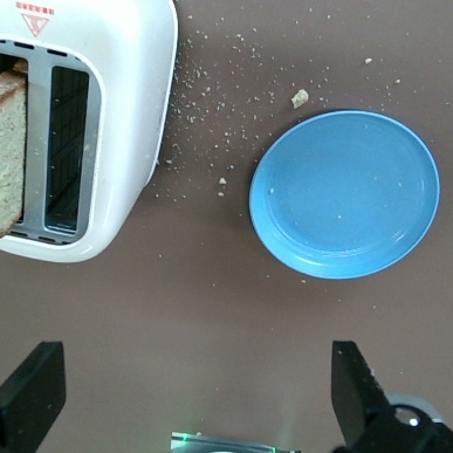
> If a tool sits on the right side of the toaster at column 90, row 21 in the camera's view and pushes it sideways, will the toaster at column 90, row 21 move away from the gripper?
yes
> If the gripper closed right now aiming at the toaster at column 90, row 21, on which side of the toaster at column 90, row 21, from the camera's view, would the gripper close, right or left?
right
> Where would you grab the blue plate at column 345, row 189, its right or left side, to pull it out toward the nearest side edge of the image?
right
